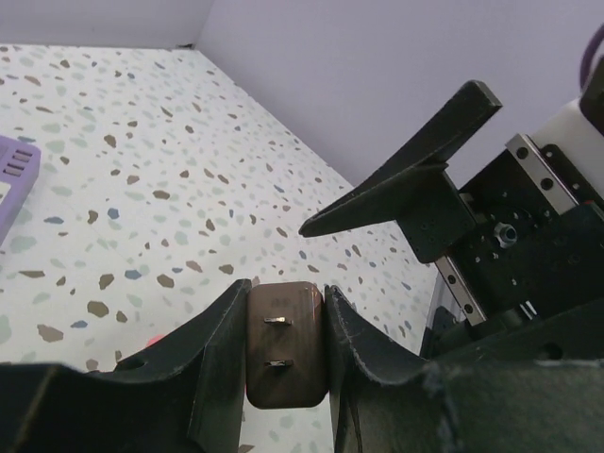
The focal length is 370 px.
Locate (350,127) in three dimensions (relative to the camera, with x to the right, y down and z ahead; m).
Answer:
(0.090, -0.215, 0.777)

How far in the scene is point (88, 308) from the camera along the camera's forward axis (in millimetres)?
319

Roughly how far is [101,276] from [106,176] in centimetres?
14.1

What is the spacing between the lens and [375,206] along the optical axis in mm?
219

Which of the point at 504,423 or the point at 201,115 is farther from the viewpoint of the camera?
the point at 201,115

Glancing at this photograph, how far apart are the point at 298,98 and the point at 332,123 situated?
0.093 metres

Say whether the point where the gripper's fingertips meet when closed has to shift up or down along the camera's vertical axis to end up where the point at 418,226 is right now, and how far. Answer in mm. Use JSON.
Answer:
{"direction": "up", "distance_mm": 26}

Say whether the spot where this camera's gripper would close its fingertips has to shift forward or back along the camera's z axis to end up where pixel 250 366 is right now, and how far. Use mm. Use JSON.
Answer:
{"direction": "back", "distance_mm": 28}

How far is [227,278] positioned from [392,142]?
483 mm

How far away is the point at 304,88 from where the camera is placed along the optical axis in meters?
0.786

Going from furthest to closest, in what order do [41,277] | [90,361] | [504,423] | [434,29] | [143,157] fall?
[434,29]
[143,157]
[41,277]
[90,361]
[504,423]

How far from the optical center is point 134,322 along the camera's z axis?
33.4 cm

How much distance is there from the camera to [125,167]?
0.455m

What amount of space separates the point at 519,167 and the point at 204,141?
496 mm

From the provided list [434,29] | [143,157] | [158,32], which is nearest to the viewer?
[143,157]

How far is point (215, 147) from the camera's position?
0.594 m

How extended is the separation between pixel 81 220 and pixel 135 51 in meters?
0.427

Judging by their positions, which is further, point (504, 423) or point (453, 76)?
point (453, 76)

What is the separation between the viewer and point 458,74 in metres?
0.662

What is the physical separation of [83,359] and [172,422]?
28.9 centimetres

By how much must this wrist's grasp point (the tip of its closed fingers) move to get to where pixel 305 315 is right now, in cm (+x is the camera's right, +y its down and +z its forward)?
(0.7, 0.5, -2.4)

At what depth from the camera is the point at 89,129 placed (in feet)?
1.520

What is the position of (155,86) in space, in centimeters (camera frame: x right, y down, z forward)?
(-25.7, -24.1, 61.5)

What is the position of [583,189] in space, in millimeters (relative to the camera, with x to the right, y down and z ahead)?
(129, -19, 170)

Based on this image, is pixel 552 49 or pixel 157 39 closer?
pixel 552 49

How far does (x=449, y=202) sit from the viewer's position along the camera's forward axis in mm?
216

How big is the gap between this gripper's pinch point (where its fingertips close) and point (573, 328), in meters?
0.119
